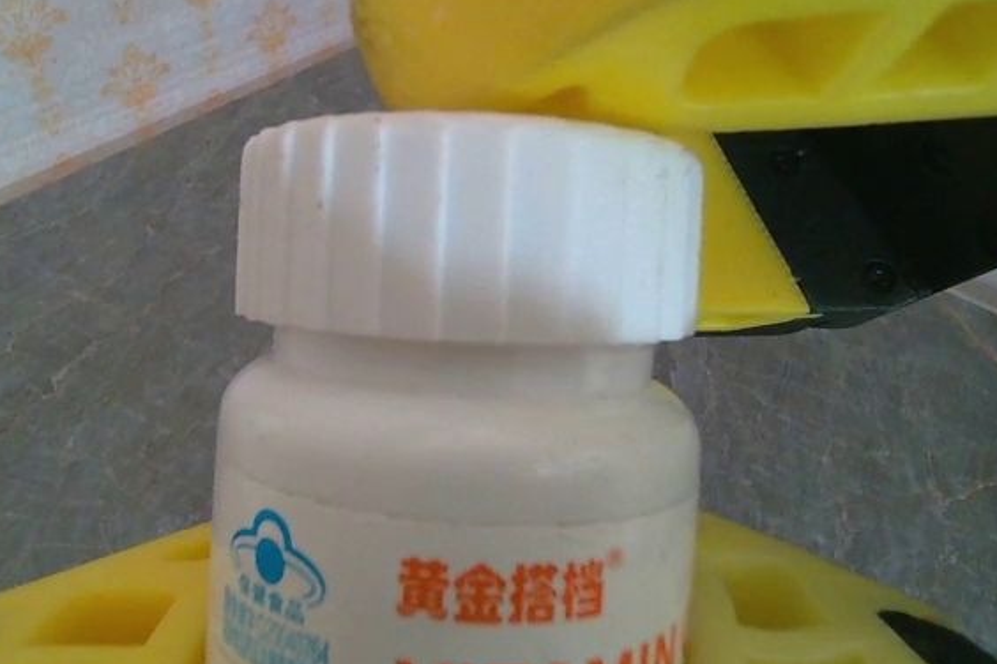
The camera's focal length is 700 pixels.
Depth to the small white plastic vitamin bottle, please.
5.0 centimetres.
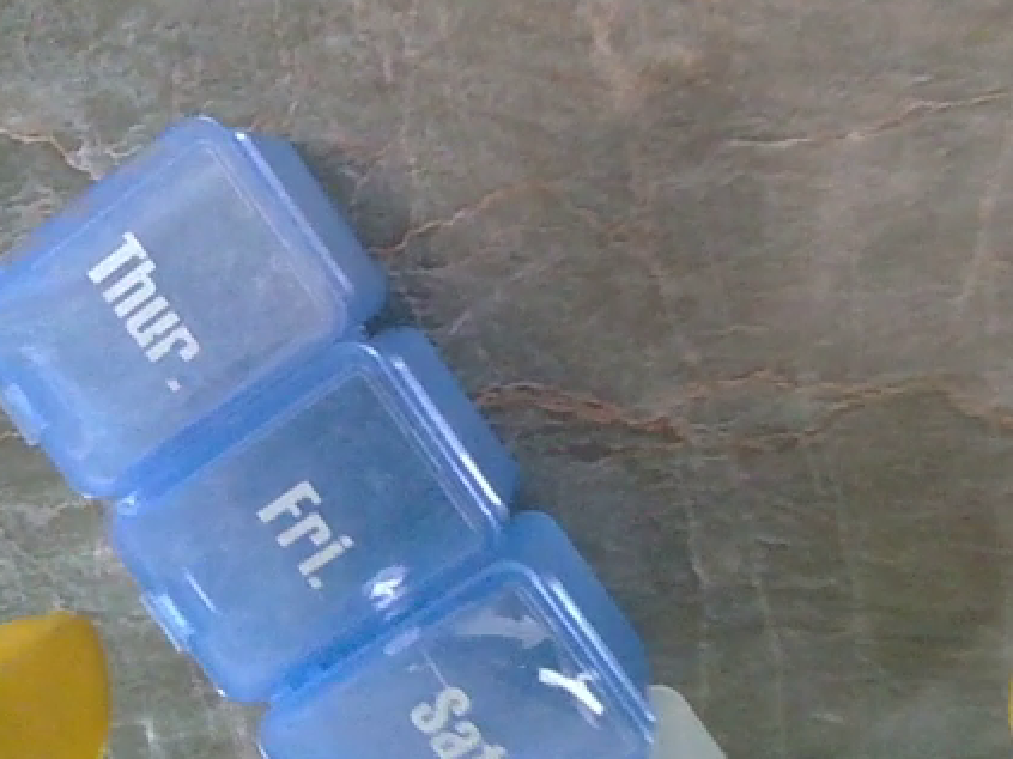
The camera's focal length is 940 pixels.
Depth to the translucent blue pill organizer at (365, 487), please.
10.2 centimetres.
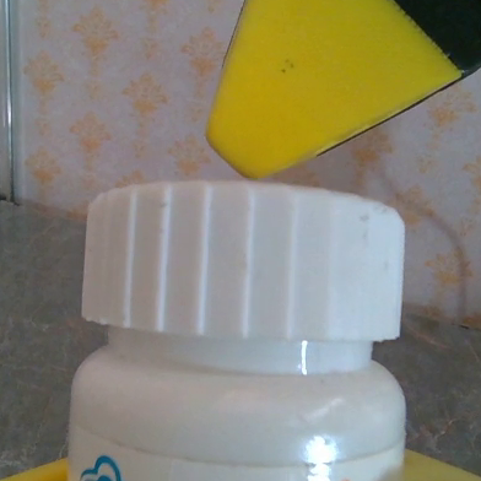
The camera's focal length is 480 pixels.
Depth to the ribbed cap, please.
4.8 centimetres.
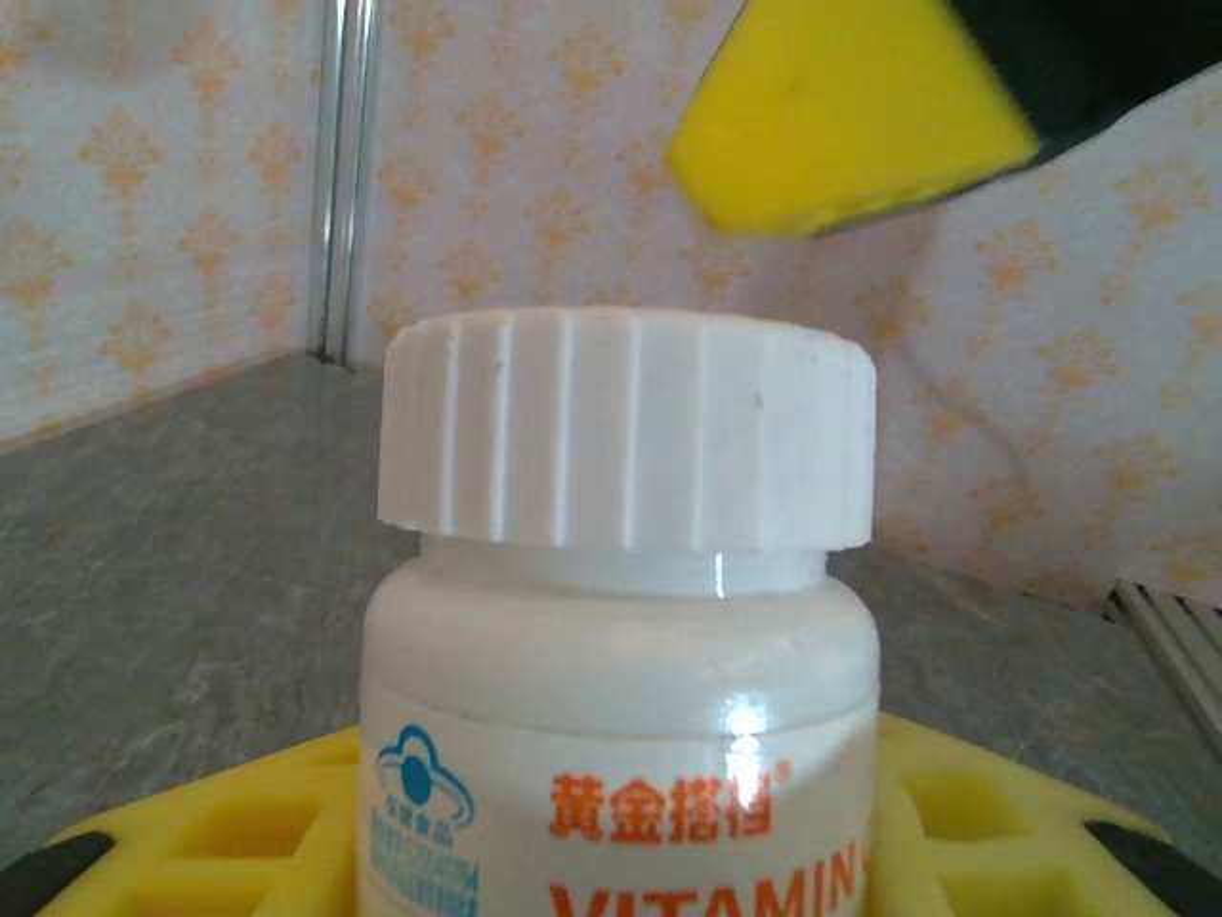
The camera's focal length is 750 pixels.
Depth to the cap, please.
5.2 centimetres.
